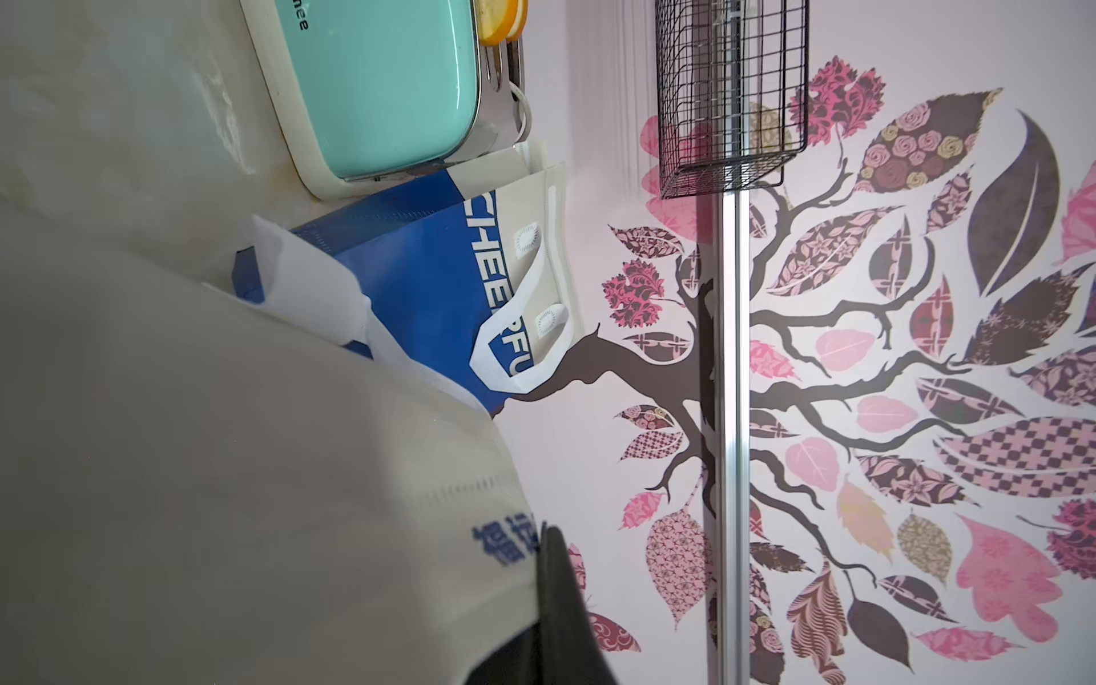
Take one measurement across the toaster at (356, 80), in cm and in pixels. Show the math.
Physical size: about 18.2 cm
Opposite edges: (274, 107), (478, 41)
Size in the image = sqrt((478 - 274)^2 + (107 - 41)^2) = 214 px
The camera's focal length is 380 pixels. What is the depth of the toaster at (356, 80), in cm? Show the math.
Depth = focal length * physical size / size in the image = 380 * 18.2 / 214 = 32.3 cm
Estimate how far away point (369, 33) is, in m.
0.295
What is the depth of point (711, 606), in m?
0.542
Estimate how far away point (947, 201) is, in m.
0.402
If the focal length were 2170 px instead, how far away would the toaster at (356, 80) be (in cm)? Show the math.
Depth = focal length * physical size / size in the image = 2170 * 18.2 / 214 = 184.6 cm
